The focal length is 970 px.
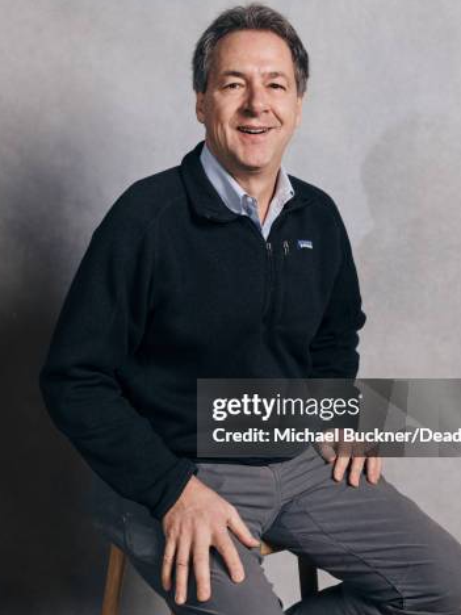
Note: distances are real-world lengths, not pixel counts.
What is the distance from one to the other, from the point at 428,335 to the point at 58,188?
864 mm

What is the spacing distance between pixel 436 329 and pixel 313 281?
52 centimetres

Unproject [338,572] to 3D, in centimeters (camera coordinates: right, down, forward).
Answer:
(18, 44, 164)

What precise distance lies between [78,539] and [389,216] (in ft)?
3.27

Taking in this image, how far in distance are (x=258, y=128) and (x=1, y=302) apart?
0.80 meters

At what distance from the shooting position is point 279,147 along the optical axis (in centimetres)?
165

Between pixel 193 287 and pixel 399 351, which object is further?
pixel 399 351

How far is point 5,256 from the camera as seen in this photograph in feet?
6.91

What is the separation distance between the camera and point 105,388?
1.50 meters

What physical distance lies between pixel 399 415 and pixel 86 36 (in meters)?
1.07

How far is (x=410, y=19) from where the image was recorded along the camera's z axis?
2.03 metres

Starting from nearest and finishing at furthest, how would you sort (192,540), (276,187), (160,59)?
(192,540) < (276,187) < (160,59)

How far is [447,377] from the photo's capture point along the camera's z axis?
213cm

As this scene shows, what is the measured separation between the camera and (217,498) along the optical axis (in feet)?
4.84

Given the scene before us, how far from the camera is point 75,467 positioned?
7.13ft

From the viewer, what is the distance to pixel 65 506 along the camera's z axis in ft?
7.17

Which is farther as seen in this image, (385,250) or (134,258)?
(385,250)

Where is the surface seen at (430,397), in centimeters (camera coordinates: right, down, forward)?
(44, 20, 214)

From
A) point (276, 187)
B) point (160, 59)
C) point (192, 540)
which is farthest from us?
point (160, 59)

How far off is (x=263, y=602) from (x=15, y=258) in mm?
1009

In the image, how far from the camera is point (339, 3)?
203 centimetres

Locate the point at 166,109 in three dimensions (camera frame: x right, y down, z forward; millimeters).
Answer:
(-137, -421, 2062)

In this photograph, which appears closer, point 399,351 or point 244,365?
point 244,365
